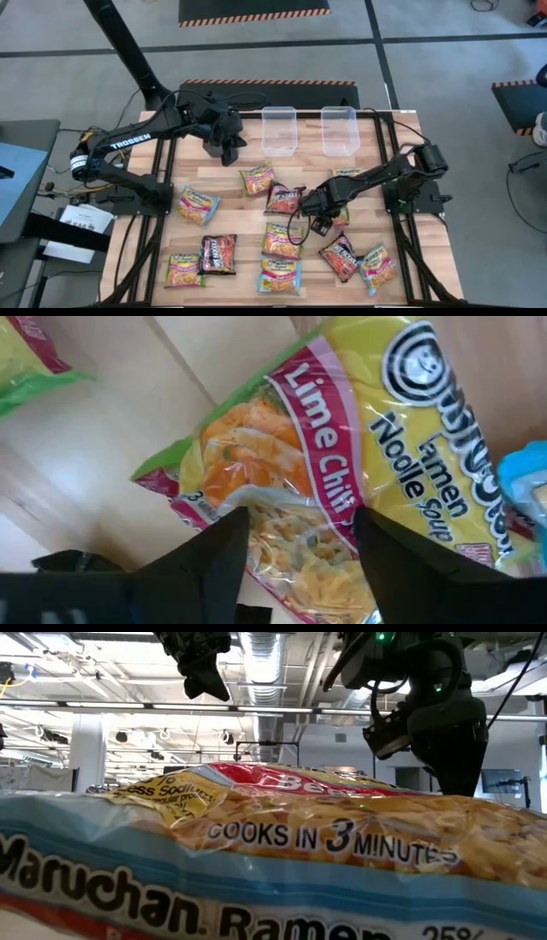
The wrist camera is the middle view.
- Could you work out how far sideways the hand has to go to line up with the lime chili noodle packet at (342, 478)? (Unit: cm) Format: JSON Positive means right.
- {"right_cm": 1.0}
